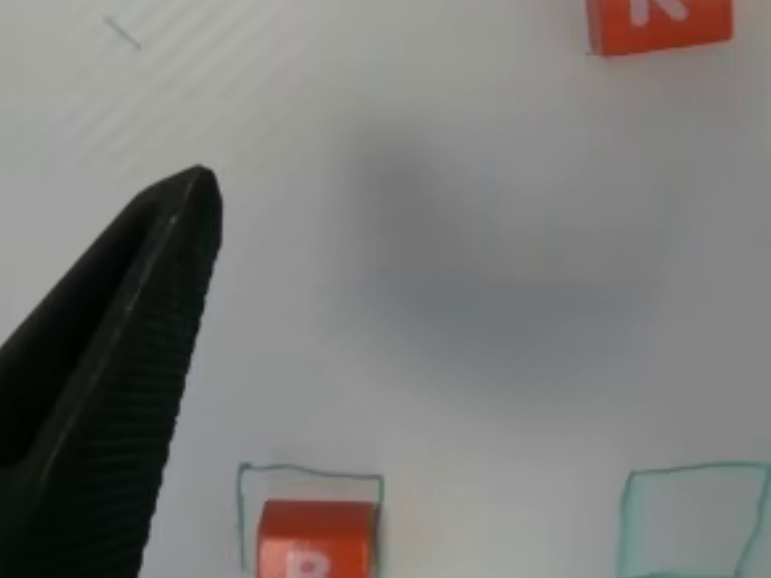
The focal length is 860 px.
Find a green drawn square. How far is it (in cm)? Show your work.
Location: (629, 576)
Opposite edges: (621, 522), (764, 522)
Size in the image = 764 - 621 = 143 px
Real size ≈ 4.3 cm
Depth = focal length × real size / size in the image = 860 × 4.3 / 143 = 25.9 cm
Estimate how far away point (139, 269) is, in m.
0.099
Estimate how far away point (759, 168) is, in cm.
21.5
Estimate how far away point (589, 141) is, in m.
0.210
